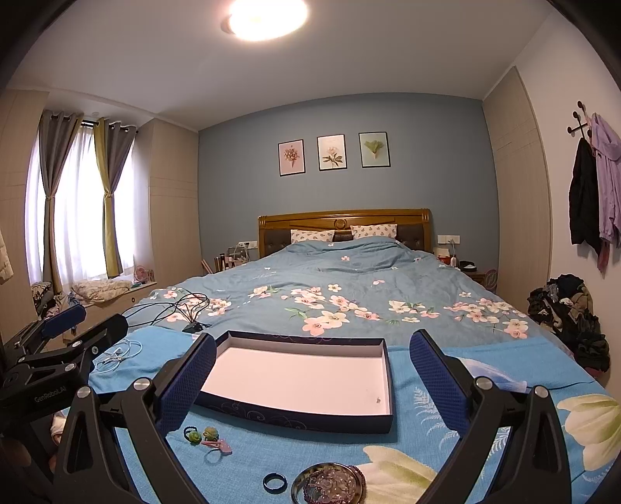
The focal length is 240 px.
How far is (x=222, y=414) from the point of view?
251 millimetres

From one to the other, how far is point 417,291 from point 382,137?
1.872 m

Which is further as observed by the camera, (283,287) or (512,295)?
(512,295)

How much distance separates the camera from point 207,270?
9.433 feet

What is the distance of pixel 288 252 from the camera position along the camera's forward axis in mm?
2104

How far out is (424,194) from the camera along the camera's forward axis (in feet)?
7.034

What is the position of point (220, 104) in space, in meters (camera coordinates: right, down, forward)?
(-1.032, -1.865, 2.081)

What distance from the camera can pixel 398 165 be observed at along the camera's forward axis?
2.156 meters

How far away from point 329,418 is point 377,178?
7.814 ft

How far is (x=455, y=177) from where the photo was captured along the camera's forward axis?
79.31 inches

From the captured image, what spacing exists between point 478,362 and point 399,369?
0.142m

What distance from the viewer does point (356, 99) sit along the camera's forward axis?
2.113m

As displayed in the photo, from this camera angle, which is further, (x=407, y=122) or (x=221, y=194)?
(x=221, y=194)

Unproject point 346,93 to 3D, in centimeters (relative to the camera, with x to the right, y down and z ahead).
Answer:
(38.0, -194.8, 211.0)

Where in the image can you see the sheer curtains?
(74, 209)

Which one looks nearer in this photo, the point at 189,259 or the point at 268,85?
the point at 268,85

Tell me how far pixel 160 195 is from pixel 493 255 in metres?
3.739

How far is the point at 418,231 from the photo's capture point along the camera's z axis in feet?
6.978
